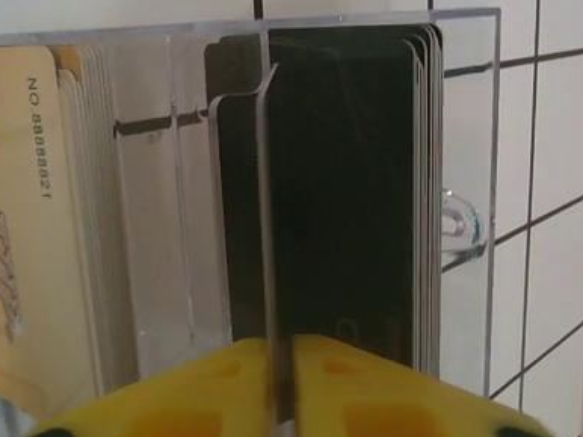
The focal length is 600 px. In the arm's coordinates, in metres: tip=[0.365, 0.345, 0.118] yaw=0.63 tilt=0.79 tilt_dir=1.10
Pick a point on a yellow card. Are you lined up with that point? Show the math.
Yellow card: pixel (14, 233)
Spot straight below the gripper: (137, 291)
Gap right in the image ~ -0.019 m
Gap up in the image ~ 0.014 m
Image right, in the arm's axes = (cos(yaw), sin(yaw)) = (cos(0.63), sin(0.63)) = (0.808, 0.589)
Image up, in the arm's axes = (-sin(yaw), cos(yaw)) = (-0.589, 0.808)
Move = gap right * image right + gap up * image up = -0.019 * (0.808, 0.589) + 0.014 * (-0.589, 0.808) = (-0.024, 0.000) m
Goal = tip + move = (0.365, 0.345) + (-0.024, 0.000) = (0.341, 0.345) m
Distance to move = sqrt((-0.024)**2 + 0.000**2) = 0.024 m
Lined up (within 0.02 m)? 0.024 >= 0.02, so no
